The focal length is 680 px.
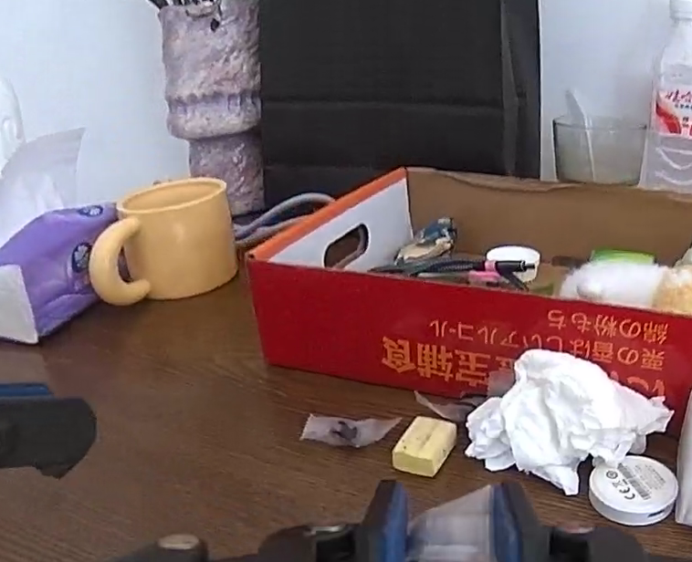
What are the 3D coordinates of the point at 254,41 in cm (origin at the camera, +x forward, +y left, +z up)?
(68.8, 10.3, 25.4)

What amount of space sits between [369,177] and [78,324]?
292 mm

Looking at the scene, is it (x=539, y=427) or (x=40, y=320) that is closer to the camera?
(x=539, y=427)

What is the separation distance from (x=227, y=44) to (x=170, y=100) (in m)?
0.094

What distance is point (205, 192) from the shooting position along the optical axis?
592 mm

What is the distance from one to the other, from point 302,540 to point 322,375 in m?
0.319

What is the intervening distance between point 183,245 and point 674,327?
37.5cm

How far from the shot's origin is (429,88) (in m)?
0.569

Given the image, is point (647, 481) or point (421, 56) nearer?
point (647, 481)

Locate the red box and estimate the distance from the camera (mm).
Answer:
[539, 350], 311 mm

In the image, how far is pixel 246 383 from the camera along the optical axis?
0.408 m

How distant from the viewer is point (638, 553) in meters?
0.079

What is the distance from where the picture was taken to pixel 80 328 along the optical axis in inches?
20.06

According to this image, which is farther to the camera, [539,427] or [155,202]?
[155,202]

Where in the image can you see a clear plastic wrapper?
(455, 528)

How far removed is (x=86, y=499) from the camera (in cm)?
31.6

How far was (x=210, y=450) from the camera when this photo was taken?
34.9cm

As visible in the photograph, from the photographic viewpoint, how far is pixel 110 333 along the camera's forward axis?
19.51 inches

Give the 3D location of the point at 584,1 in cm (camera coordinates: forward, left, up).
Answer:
(57.4, -21.5, 26.9)
